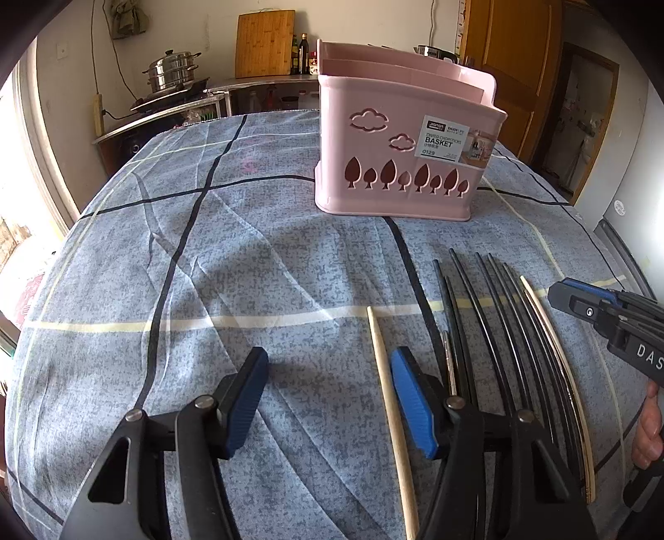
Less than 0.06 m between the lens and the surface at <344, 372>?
no
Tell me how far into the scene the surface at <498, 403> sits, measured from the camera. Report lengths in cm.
10.8 cm
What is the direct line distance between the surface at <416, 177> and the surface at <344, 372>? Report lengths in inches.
6.1 in
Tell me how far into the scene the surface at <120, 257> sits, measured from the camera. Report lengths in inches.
6.4 in
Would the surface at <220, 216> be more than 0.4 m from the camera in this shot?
no
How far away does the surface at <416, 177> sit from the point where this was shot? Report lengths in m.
0.183 m
